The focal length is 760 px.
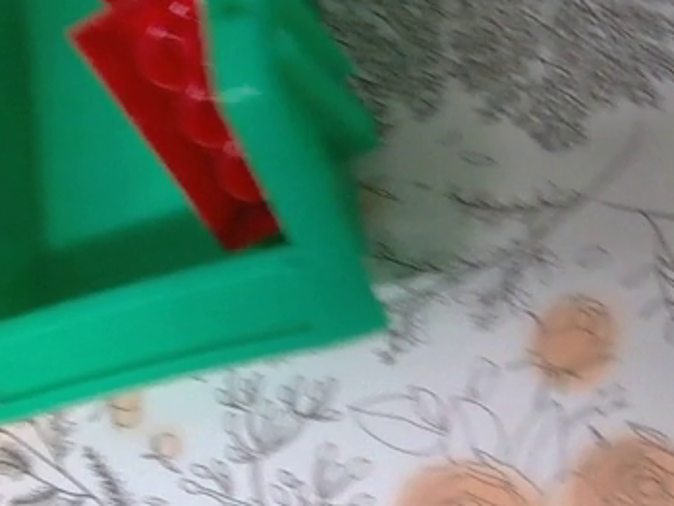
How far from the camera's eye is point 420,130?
7.99 inches

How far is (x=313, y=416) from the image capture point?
201 millimetres

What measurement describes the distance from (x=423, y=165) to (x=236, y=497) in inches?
4.06

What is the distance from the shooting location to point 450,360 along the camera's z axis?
18.9 centimetres

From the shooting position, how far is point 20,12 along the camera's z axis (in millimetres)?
254

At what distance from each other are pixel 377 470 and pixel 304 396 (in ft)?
0.092

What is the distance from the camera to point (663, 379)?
16.9 cm

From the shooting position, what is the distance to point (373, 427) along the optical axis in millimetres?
194

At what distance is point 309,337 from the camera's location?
0.168 meters

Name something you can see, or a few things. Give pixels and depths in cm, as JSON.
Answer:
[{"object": "green container", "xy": [76, 302], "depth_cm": 17.9}]

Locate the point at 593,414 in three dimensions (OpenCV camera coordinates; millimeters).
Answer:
(61, 39, 174)

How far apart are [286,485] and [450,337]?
0.060 metres

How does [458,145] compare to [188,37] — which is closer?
[188,37]

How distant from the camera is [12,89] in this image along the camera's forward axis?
0.241m

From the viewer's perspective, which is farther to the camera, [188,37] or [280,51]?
[188,37]

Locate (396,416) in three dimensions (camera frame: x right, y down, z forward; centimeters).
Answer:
(1.6, 4.2, 19.3)

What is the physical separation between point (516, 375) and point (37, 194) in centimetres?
15.2

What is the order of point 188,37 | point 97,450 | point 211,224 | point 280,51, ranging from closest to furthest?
1. point 280,51
2. point 188,37
3. point 211,224
4. point 97,450
